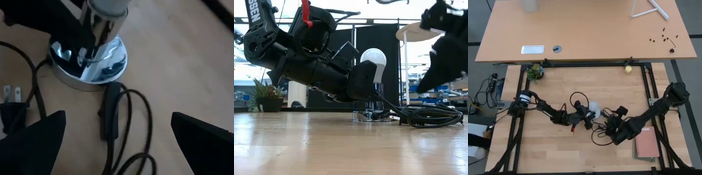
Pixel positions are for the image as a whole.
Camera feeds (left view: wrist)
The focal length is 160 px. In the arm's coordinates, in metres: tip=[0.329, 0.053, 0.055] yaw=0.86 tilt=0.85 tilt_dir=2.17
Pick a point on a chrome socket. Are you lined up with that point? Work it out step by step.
Chrome socket: pixel (104, 25)
Where the gripper would land if lowered straight down: (96, 131)
Offset right in the picture ≈ -0.012 m (measured in the arm's xy plane; from this camera angle, the point appears right of the landing spot)
Offset up in the picture ≈ 0.077 m
Picture right, in the arm's axes = (cos(yaw), sin(yaw)) = (cos(0.86), sin(0.86)) = (0.652, 0.758)
Picture up, in the arm's axes = (-sin(yaw), cos(yaw)) = (-0.758, 0.652)
Move = offset right × picture right + offset up × picture up = -0.012 × (0.652, 0.758) + 0.077 × (-0.758, 0.652) = (-0.066, 0.041) m
Target = tip + move = (0.329, 0.053) + (-0.066, 0.041) = (0.263, 0.094) m
Distance to move = √((-0.066)² + 0.041²) = 0.078 m
Lined up (within 0.02 m)? 0.078 ≥ 0.02, so no
